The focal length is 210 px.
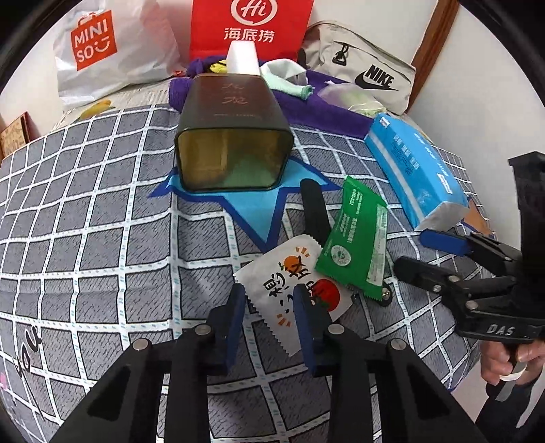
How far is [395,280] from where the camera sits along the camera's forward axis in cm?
15.2

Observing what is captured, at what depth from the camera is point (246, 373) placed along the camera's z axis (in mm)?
100

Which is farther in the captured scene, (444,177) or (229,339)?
(444,177)

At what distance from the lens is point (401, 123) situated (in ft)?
0.689

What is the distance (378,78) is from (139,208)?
54.1 cm

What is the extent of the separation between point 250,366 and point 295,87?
0.271 meters

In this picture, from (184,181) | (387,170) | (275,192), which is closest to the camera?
(184,181)

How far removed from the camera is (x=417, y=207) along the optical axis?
179mm

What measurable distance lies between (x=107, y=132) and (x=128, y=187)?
10.2 centimetres

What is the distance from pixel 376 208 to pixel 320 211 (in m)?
0.065

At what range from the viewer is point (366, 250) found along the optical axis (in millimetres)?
152

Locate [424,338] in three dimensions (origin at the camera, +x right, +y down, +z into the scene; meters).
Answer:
(0.139, 0.092, 0.132)

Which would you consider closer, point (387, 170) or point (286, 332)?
point (286, 332)

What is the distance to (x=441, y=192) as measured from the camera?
0.493ft

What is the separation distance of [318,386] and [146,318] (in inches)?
4.41

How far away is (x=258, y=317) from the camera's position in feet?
0.393

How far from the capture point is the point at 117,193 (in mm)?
141

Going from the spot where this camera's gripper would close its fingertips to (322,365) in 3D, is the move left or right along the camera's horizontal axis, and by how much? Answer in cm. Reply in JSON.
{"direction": "right", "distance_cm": 1.9}

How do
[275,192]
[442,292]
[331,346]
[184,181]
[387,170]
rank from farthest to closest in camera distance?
[387,170] > [275,192] > [184,181] > [442,292] > [331,346]

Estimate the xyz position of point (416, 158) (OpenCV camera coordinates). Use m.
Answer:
(0.159, -0.084, 0.173)

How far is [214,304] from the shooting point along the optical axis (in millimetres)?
117

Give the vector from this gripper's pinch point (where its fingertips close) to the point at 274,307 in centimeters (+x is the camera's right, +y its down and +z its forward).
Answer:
(0.4, 0.9, -0.8)

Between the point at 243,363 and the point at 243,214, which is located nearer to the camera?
the point at 243,363

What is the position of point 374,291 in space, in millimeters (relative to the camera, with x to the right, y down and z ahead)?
(77, 40, 135)

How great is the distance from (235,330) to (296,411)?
71mm

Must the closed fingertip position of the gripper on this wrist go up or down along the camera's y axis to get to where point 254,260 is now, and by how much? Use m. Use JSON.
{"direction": "up", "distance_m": 0.019}

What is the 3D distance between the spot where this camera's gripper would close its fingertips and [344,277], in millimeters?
52
